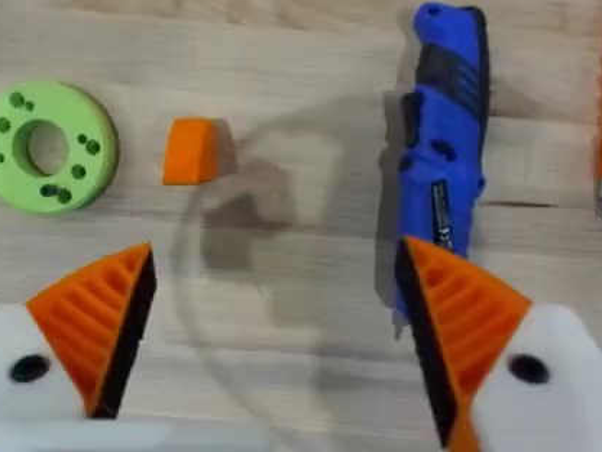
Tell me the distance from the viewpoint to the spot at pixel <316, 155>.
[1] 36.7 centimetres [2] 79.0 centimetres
[1] 36.7 centimetres
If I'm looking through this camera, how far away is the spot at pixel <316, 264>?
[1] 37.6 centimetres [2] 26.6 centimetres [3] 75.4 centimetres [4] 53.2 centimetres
[1] 37.6 centimetres
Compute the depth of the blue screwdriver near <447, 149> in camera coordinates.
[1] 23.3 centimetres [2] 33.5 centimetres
[2] 33.5 centimetres
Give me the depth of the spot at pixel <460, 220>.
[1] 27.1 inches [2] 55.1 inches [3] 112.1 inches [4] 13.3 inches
[4] 13.3 inches
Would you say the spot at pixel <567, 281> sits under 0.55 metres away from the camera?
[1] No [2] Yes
[2] Yes
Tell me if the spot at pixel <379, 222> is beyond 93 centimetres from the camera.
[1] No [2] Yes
[1] No
